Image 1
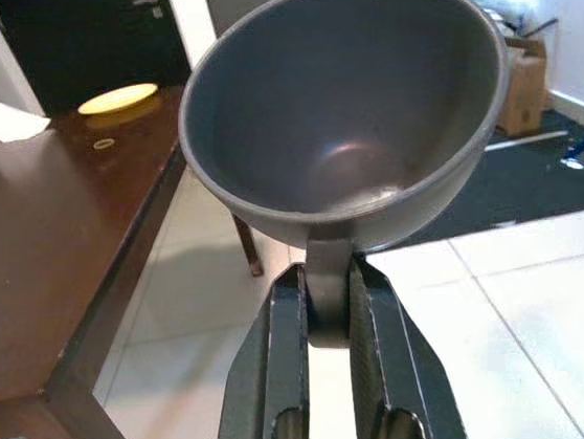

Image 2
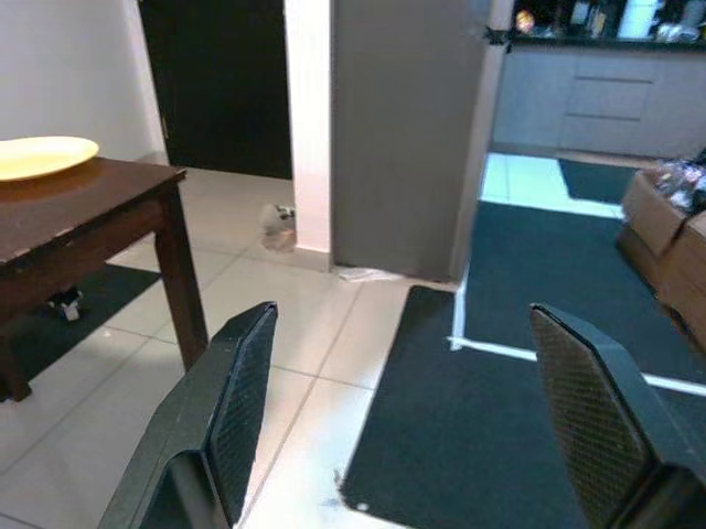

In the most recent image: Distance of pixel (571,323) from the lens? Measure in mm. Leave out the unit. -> 96
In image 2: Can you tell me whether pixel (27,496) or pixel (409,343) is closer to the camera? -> pixel (27,496)
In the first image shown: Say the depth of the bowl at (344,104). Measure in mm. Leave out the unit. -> 166
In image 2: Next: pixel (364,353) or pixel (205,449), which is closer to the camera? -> pixel (205,449)
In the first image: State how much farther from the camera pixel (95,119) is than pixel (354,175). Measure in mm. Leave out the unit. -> 848
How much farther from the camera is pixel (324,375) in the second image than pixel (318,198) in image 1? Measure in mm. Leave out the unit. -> 984
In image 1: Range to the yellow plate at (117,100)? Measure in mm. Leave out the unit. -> 1106
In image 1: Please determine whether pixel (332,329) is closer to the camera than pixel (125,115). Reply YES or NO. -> YES
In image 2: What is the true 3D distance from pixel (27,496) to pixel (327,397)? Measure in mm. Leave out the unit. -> 622
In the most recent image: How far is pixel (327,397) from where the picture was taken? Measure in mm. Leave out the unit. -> 1089
